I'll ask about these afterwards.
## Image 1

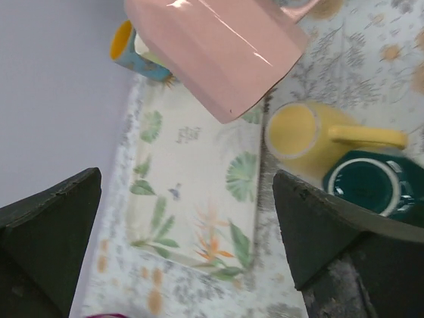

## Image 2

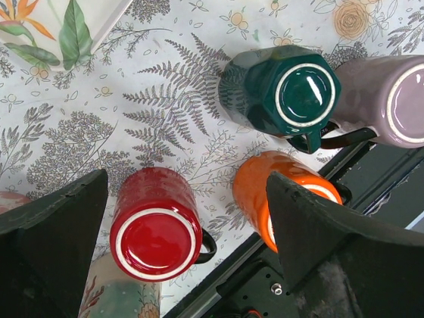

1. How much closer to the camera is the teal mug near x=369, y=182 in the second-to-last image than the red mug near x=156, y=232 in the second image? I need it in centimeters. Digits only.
4.3
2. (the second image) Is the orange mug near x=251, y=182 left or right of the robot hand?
right
